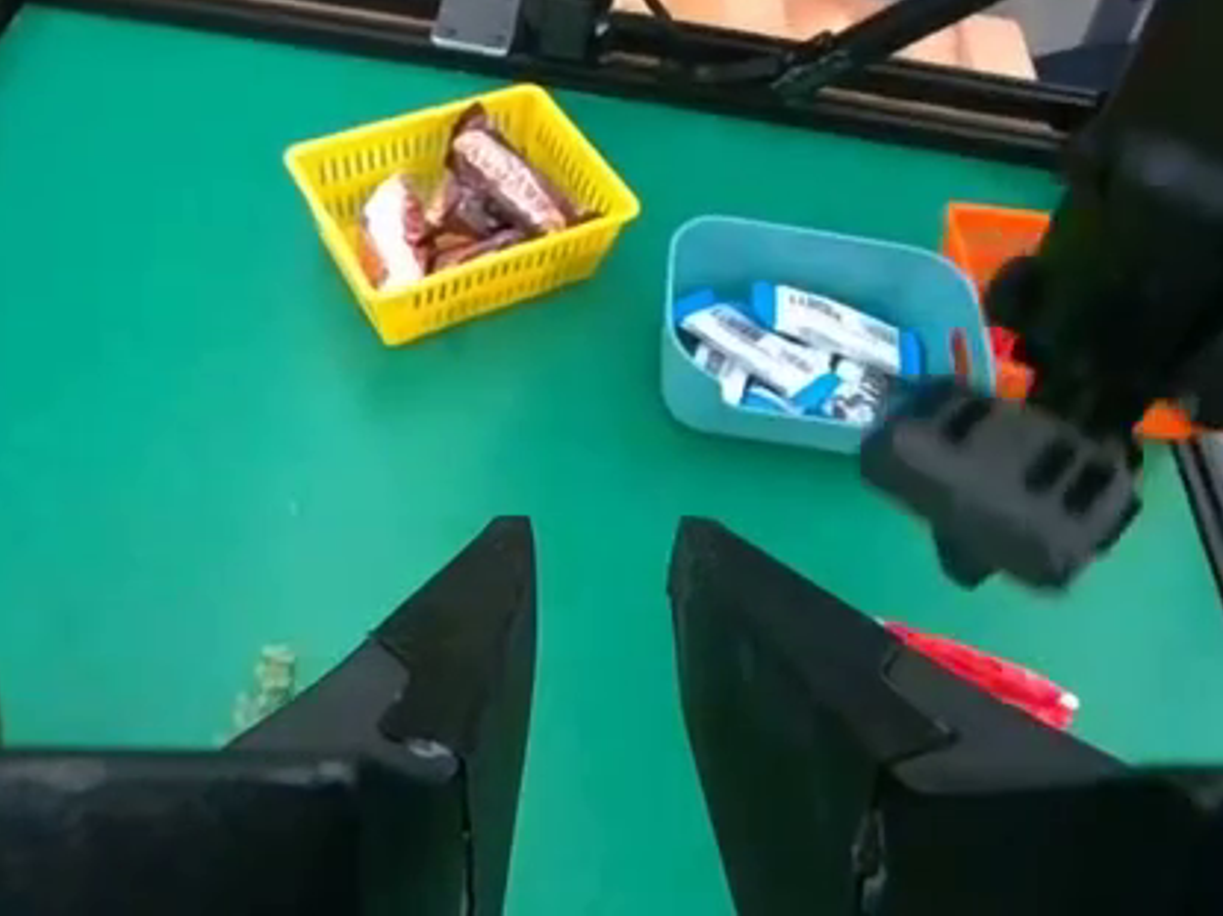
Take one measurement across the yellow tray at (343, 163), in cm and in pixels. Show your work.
Real span ≈ 11.6 cm
Edge pixels: (435, 108), (505, 305)
Span in pixels = √((505 − 435)² + (305 − 108)²) = 209 px
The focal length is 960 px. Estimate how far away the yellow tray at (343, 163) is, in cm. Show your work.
Distance = focal length × real span / span in pixels = 960 × 11.6 / 209 = 53.3 cm
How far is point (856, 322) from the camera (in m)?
0.489
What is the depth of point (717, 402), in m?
0.442
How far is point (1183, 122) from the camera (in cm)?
20.5
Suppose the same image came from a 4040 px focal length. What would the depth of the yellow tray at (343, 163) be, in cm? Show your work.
Distance = focal length × real span / span in pixels = 4040 × 11.6 / 209 = 224.2 cm
